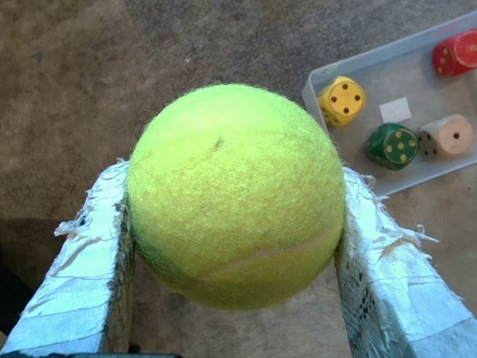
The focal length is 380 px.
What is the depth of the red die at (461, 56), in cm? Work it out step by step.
Physical span ≈ 5.0 cm
Edge pixels: (454, 36), (467, 71)
Span in pixels = √((467 - 454)² + (71 - 36)²) = 37 px
Depth = focal length × physical span / span in pixels = 380 × 5.0 / 37 = 51.4 cm
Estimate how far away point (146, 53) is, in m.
0.54
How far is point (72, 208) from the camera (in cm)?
55.7
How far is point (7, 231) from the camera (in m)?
0.56
